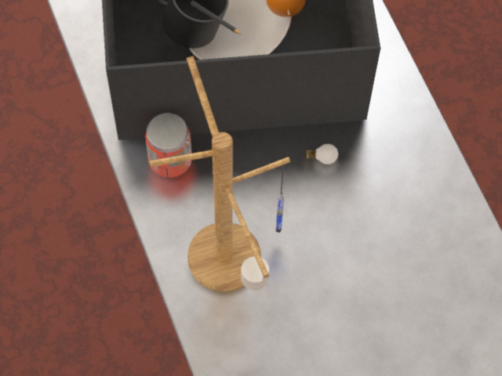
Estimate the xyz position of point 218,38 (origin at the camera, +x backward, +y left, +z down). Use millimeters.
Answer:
(-2081, 53, -242)

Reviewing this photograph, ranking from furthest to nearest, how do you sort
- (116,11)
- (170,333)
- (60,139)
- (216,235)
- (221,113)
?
(60,139) > (170,333) > (116,11) > (221,113) > (216,235)

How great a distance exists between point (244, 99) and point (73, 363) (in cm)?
94.5

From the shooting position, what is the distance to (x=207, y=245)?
1.954m

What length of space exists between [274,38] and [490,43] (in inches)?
44.17

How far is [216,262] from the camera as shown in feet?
6.374

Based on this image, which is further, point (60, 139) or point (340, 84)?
point (60, 139)

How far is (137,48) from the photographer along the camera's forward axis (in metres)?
2.114

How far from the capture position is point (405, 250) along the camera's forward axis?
1970 millimetres

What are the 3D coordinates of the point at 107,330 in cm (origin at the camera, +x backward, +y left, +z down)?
(-271.2, 30.2, 30.2)

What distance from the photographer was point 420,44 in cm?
302.3

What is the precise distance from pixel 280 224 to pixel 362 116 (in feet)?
0.856

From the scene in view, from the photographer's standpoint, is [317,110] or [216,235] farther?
[317,110]

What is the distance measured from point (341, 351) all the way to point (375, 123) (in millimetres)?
388

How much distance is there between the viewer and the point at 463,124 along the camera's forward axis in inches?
115.47

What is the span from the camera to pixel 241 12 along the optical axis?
2088mm

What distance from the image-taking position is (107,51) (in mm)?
1859
